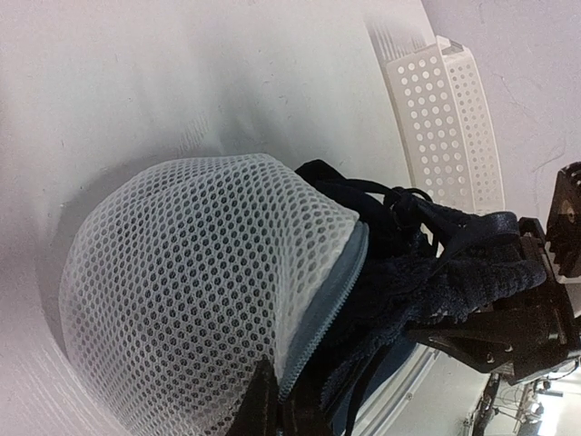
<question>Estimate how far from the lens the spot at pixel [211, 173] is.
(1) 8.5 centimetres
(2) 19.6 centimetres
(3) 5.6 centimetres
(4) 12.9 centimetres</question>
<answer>4</answer>
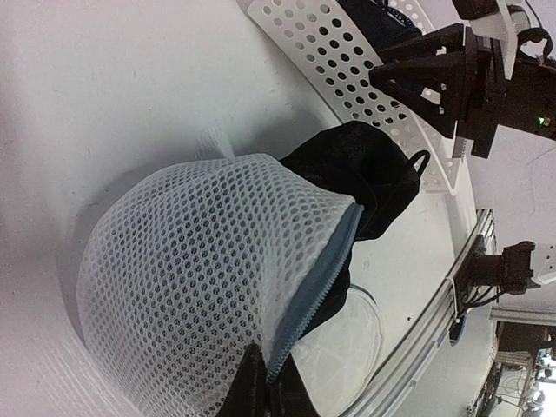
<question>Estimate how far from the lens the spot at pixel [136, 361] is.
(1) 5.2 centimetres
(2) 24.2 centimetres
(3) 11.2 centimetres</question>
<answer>3</answer>
